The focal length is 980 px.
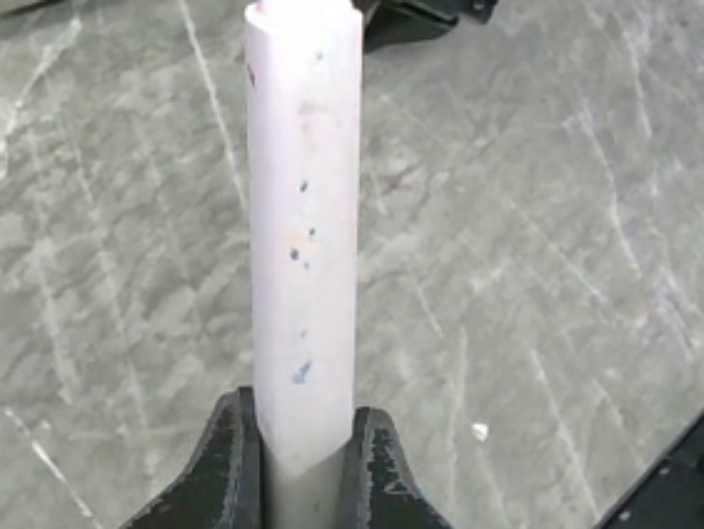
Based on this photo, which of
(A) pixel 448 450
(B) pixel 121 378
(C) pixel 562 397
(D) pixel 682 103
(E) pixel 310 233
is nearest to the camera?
(E) pixel 310 233

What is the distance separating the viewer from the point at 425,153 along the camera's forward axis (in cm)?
54.1

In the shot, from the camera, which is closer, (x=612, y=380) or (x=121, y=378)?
(x=121, y=378)

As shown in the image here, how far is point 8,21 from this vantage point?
19.03 inches

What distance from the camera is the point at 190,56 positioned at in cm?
51.4

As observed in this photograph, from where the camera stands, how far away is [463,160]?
0.548m

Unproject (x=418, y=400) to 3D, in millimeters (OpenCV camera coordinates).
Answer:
(32, 66, 472)

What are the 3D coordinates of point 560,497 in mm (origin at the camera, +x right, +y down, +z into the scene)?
(103, 115, 476)

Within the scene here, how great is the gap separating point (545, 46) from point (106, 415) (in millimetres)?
360

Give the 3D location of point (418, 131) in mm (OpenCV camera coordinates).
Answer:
(37, -73, 545)

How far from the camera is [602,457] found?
0.496 meters

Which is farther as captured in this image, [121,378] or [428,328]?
[428,328]

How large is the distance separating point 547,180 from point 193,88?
0.207 metres

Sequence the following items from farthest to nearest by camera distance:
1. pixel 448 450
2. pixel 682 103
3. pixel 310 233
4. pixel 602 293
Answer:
pixel 682 103 > pixel 602 293 > pixel 448 450 > pixel 310 233

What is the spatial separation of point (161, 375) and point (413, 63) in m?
0.243

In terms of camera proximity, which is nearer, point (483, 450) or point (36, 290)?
point (36, 290)

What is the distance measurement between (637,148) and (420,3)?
20.5cm

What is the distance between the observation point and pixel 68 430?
1.335 ft

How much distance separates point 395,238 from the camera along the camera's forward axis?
1.668 feet

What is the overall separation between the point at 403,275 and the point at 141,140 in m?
0.146

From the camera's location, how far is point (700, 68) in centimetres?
65.8

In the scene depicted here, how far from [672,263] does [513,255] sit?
0.109 meters

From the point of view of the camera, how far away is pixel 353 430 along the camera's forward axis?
0.126m
